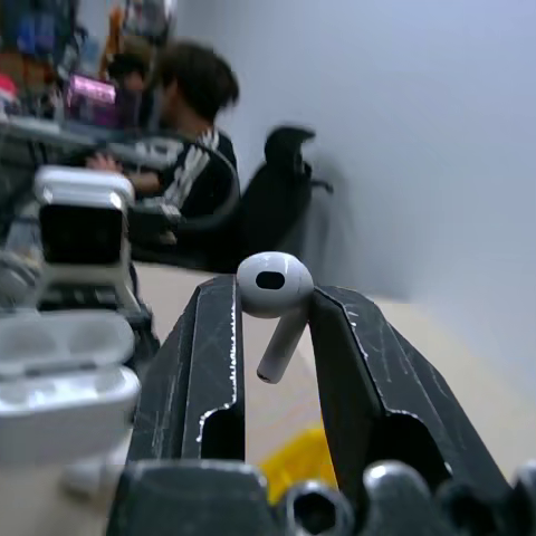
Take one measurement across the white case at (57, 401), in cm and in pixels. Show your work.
Physical size ~ 4.9 cm
Opposite edges: (49, 314), (64, 462)
Size in pixels = sqrt((64 - 49)**2 + (462 - 314)**2) = 149 px
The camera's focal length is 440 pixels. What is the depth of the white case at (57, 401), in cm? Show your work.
Depth = focal length * physical size / size in pixels = 440 * 4.9 / 149 = 14.5 cm
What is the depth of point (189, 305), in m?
0.082
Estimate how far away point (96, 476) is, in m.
0.333
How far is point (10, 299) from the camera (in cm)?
28.9
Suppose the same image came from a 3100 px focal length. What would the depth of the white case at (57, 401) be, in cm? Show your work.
Depth = focal length * physical size / size in pixels = 3100 * 4.9 / 149 = 101.9 cm
